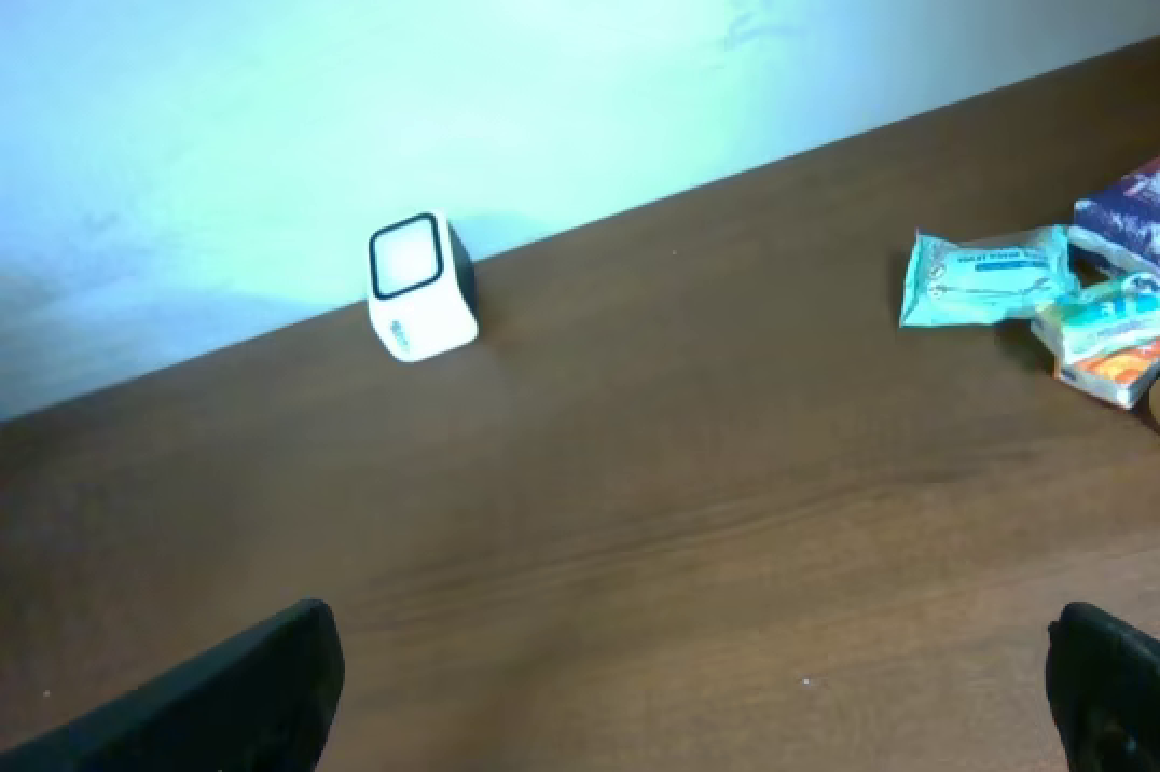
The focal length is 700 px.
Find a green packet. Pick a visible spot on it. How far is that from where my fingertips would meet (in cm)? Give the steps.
Where the fingertips would meet: at (682, 642), depth ≈ 9.5 cm
Green packet: at (979, 281), depth ≈ 49.9 cm
Ahead = object depth - fingertip depth = 49.9 - 9.5 = 40.4 cm
Right of the fingertips ≈ 21.2 cm
Down from the fingertips ≈ -11.0 cm
Total distance = sqrt(ahead^2 + right^2 + down^2) = sqrt(40.4^2 + 21.2^2 + (-11.0)^2) = 46.9 cm
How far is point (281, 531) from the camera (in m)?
0.585
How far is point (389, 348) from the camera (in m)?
0.667
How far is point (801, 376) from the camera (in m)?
0.537
